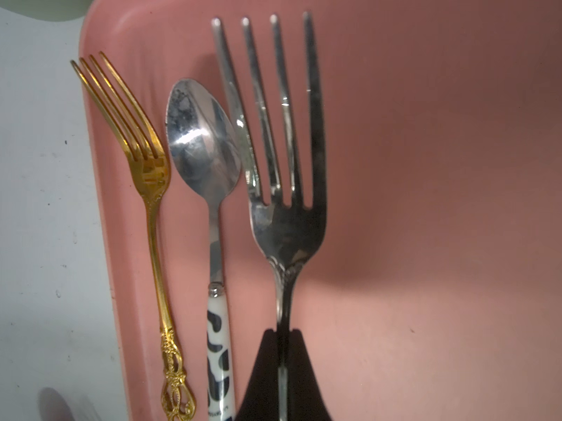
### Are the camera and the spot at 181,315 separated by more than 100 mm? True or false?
true

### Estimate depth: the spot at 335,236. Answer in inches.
4.5 in

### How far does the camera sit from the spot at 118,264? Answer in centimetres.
14.7 cm

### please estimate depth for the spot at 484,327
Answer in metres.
0.104 m

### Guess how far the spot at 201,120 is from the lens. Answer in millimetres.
112 mm

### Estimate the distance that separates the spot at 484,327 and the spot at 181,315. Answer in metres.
0.156 m

